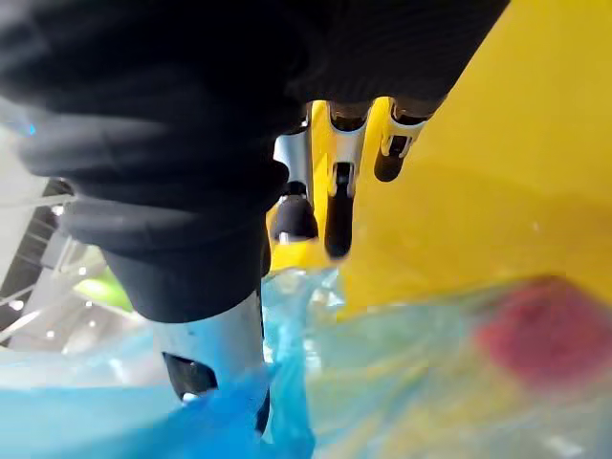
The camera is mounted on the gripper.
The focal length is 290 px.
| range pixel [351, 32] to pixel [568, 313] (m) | 0.213 |
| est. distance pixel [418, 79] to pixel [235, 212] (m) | 0.055 |
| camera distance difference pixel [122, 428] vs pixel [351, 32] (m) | 0.046 |
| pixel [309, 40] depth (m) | 0.047 |
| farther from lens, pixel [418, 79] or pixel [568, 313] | pixel [568, 313] |
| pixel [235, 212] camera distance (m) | 0.051 |
